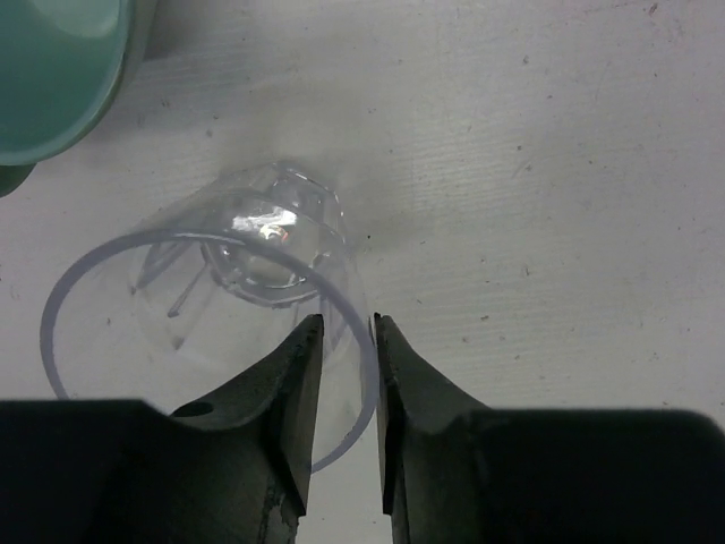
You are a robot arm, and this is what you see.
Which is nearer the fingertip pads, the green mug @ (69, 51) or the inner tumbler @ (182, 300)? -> From the fingertips, the nearer of the green mug @ (69, 51) and the inner tumbler @ (182, 300) is the inner tumbler.
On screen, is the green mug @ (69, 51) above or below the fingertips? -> In the frame, the green mug @ (69, 51) is above the fingertips.
